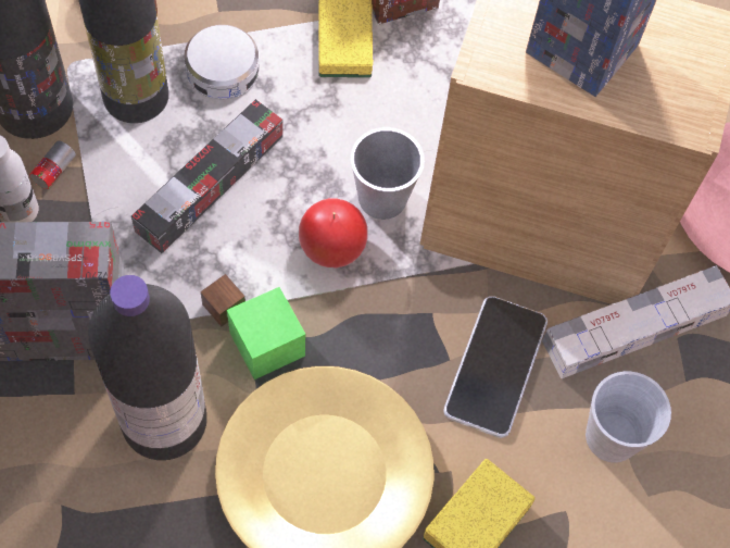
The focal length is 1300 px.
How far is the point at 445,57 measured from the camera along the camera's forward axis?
154.1cm

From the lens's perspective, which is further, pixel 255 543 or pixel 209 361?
pixel 209 361

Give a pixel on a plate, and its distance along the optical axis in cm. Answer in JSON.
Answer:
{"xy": [324, 463], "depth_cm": 131.7}

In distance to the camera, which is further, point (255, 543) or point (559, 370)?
point (559, 370)

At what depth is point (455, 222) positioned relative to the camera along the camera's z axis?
135.7cm

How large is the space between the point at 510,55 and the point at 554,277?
1.056ft

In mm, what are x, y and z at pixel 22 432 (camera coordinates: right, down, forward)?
(-348, 160, 1321)

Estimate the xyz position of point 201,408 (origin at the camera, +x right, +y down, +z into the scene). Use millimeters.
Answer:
(-160, 131, 1275)

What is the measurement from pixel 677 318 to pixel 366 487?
0.37m

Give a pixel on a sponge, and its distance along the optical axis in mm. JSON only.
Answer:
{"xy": [344, 38], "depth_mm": 1515}

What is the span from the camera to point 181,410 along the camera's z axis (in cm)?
121.4

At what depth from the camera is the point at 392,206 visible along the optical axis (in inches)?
55.37

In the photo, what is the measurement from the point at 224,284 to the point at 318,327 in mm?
111

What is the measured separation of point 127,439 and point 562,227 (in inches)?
19.00

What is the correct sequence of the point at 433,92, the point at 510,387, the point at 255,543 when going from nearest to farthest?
the point at 255,543, the point at 510,387, the point at 433,92

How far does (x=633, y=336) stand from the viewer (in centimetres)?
135.8

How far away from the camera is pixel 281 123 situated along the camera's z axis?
4.771ft

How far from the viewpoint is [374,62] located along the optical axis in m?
1.53

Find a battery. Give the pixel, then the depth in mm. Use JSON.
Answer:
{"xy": [52, 164], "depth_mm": 1428}

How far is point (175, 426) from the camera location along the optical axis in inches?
48.73
